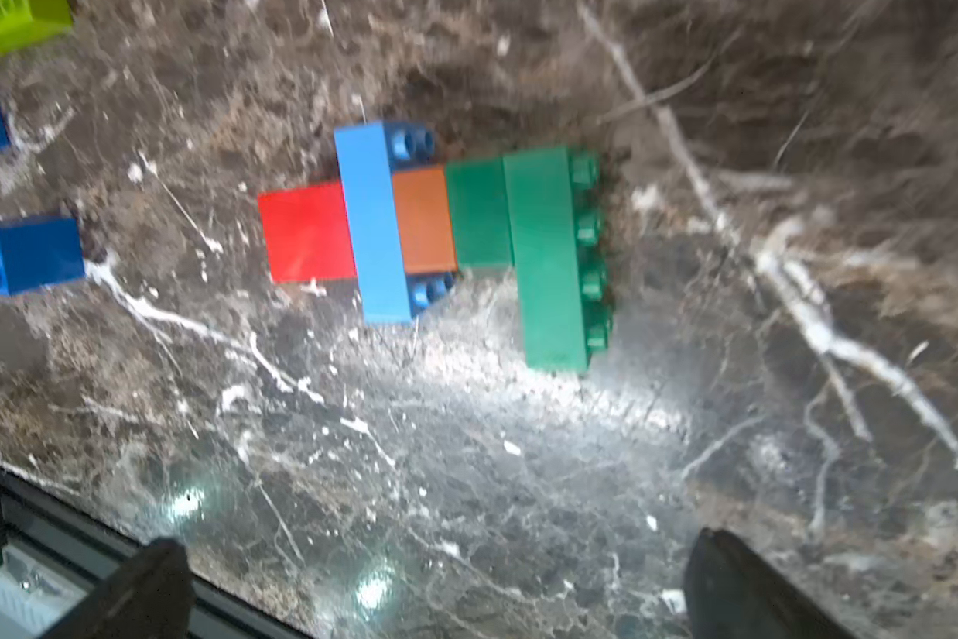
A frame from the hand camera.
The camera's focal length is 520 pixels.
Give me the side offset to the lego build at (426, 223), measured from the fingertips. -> Left by 0.6cm
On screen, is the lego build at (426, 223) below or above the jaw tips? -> Above
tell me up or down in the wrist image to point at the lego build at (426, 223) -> Up
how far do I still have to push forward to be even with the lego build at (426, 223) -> About 9.7cm
